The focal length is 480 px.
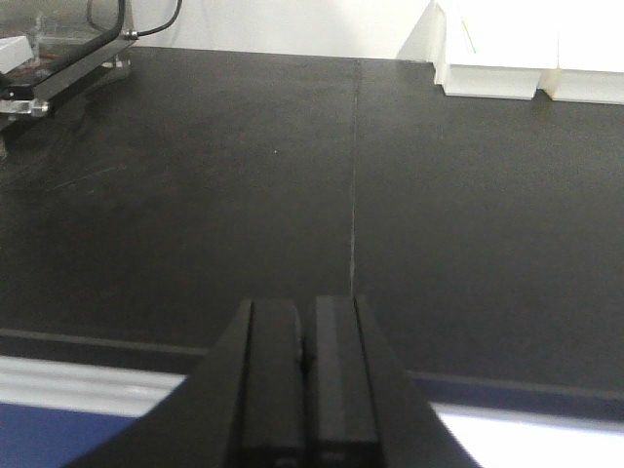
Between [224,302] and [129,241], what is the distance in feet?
0.374

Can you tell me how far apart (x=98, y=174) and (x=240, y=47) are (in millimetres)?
537

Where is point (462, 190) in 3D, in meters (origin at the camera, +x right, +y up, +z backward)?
(0.162, 0.021, -0.489)

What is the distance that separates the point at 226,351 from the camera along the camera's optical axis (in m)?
0.092

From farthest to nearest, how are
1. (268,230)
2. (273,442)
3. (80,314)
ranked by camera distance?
(268,230) > (80,314) > (273,442)

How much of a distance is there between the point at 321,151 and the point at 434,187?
0.139 meters

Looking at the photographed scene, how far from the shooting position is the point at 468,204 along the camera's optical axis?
1.531ft

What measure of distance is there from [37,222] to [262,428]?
413 mm

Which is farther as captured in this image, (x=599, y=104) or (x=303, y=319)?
(x=599, y=104)

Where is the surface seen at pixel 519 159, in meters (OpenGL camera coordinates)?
(0.248, 0.060, -0.555)

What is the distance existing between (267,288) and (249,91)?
0.455m

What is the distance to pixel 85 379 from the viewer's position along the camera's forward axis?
35.3 centimetres

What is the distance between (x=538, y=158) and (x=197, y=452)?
580mm

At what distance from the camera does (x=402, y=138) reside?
23.48 inches

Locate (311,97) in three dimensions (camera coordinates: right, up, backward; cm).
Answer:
(1.3, 17.3, -72.3)

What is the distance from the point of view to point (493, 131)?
0.626m

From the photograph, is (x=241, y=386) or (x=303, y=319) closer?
(x=241, y=386)

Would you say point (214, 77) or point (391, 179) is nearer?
point (391, 179)

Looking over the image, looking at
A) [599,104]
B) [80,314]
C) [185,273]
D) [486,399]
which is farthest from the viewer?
[599,104]

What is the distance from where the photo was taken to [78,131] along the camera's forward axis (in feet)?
1.932

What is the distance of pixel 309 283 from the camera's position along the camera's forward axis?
363mm

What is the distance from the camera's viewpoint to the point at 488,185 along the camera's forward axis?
19.66 inches

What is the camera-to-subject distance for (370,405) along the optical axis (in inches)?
3.07
